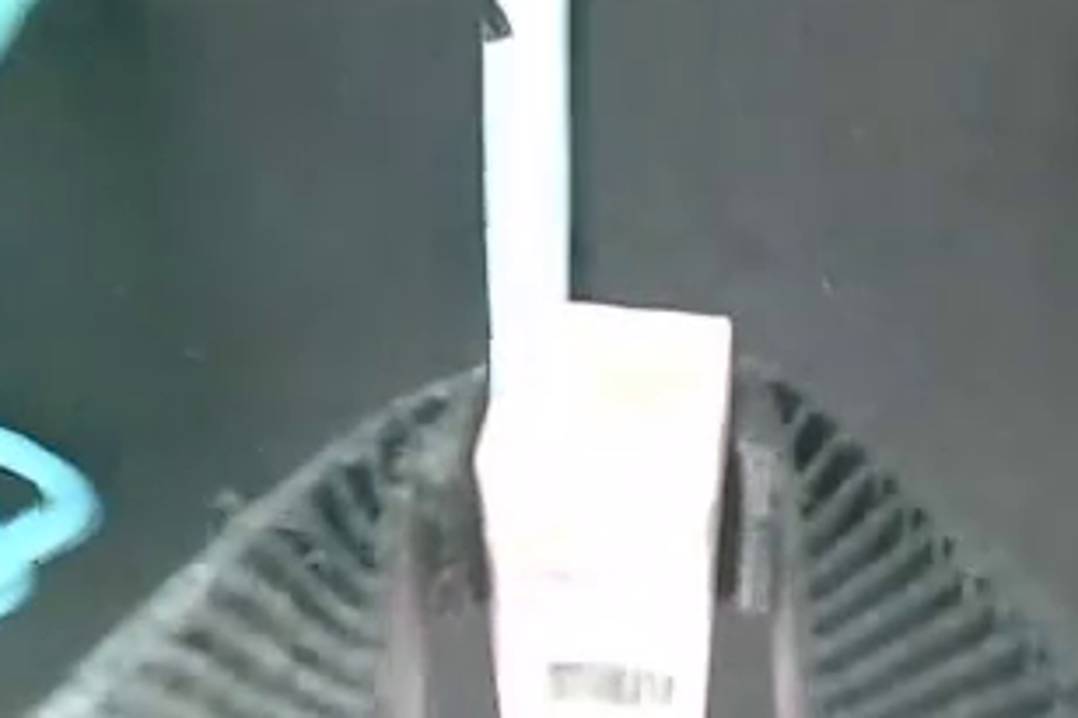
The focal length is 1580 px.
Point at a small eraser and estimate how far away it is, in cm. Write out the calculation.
Location: (607, 439)
Edges: (496, 577), (712, 594)
Size in the image = √((712 − 496)² + (594 − 577)²) = 217 px
Real size ≈ 1.7 cm
Distance from the camera = focal length × real size / size in the image = 1580 × 1.7 / 217 = 12.4 cm
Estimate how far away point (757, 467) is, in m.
0.120
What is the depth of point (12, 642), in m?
0.270
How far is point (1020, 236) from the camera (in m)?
0.270
